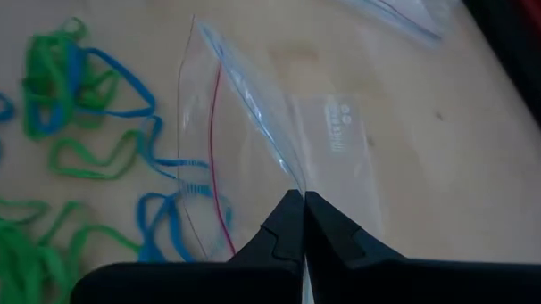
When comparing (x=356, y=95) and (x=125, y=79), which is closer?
(x=125, y=79)

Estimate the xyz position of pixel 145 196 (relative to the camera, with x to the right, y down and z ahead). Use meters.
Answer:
(-0.086, 0.031, 0.201)

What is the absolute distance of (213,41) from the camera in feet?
0.80

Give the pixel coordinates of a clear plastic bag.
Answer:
[250,145]

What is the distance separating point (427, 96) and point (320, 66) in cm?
9.8

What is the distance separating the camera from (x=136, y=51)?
0.764 feet

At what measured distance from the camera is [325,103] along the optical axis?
0.786 ft

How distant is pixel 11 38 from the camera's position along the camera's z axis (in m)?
0.22

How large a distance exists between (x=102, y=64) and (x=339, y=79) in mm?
191

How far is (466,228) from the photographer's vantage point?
22.3 centimetres

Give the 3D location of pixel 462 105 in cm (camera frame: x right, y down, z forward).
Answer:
(17.1, -4.1, 25.6)

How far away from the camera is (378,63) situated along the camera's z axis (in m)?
0.26

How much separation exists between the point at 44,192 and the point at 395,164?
0.839 ft

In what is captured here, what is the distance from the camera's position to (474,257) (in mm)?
217

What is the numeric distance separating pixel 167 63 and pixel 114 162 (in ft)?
0.29

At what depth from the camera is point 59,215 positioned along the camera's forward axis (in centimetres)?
19.1

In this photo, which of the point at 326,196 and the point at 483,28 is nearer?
the point at 326,196

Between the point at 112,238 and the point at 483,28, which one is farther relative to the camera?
the point at 483,28
